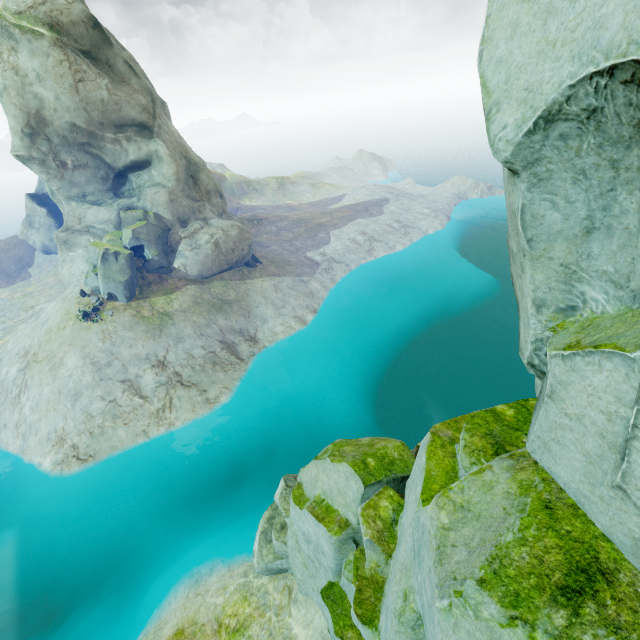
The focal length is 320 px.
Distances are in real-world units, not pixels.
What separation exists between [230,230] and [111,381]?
17462mm

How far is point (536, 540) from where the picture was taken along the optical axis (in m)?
2.67

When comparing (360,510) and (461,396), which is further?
(461,396)

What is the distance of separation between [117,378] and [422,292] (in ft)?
104

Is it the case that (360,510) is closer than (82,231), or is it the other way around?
(360,510)

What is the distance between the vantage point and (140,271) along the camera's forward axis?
28703 millimetres

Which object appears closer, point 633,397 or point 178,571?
point 633,397

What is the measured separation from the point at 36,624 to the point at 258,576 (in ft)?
48.3

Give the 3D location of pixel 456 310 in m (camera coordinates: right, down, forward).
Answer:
(16.09, -1.12, 37.72)

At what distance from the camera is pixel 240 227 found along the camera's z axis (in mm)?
33375

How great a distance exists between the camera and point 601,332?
2.33 metres

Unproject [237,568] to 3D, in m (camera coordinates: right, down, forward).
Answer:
(-3.99, 12.01, 15.47)

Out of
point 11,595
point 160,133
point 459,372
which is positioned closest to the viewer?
point 11,595

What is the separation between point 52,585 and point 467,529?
27280 millimetres

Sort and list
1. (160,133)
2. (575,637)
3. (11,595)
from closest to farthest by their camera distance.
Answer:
(575,637) → (11,595) → (160,133)

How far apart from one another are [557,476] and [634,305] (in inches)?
65.3

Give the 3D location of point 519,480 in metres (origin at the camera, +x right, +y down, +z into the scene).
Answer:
(1.97, 1.59, 3.16)

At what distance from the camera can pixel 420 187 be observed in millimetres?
68438

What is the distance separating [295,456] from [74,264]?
26088 millimetres

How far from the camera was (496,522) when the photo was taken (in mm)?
3049

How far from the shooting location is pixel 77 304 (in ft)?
85.0

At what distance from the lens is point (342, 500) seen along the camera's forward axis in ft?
31.5

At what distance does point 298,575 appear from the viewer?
12.0 metres
